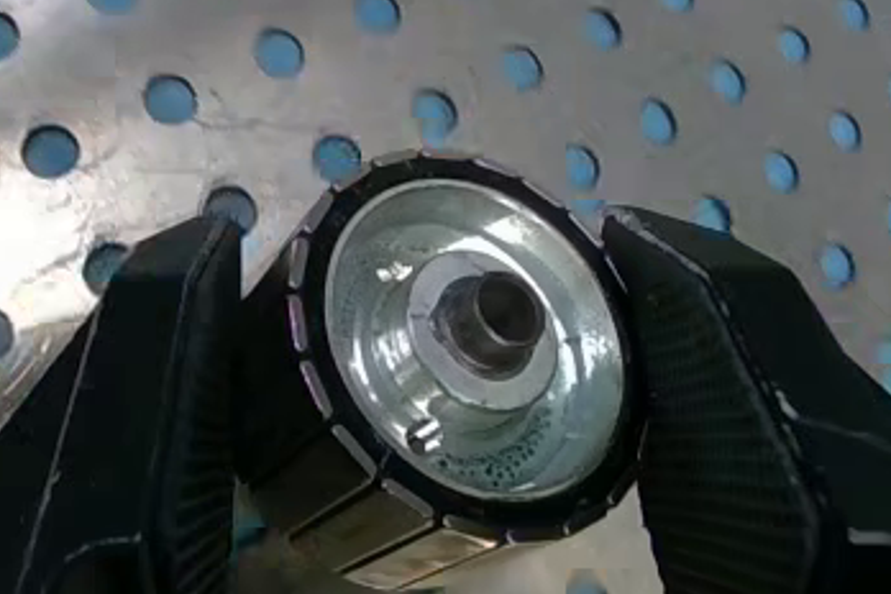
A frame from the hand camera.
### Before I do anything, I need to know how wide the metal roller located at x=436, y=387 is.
About 0.037 meters

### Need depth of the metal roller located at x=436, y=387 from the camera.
About 0.088 meters

